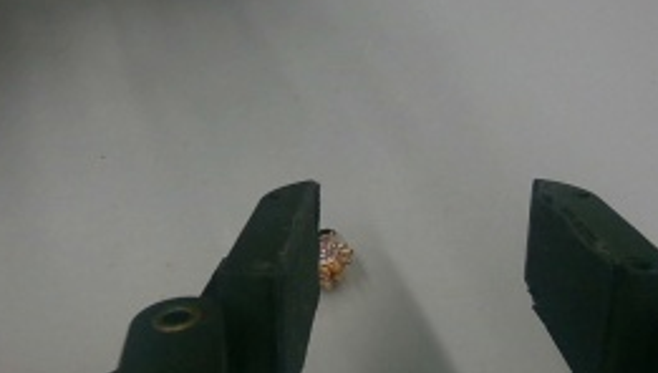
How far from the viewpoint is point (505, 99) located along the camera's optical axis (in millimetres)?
179

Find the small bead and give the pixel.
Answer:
[334,260]

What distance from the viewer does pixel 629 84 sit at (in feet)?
0.58

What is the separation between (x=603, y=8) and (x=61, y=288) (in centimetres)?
20.6

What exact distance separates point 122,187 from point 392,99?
0.09 metres

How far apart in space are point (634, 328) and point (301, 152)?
120mm

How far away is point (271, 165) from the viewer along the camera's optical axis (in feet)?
0.57

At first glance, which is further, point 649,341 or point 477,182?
point 477,182

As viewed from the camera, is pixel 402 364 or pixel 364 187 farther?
pixel 364 187

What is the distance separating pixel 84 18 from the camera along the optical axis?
0.729 feet

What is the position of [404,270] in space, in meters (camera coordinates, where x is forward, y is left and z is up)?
(0.148, -0.021, -0.023)

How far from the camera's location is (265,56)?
20.1 cm

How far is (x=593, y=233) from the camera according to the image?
0.252 ft

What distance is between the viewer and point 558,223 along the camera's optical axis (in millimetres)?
84

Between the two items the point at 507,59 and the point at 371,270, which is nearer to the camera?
the point at 371,270

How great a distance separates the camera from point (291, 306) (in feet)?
0.26

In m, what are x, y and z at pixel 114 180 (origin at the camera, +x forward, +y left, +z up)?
(0.176, 0.066, 0.002)

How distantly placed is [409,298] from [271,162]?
0.203ft
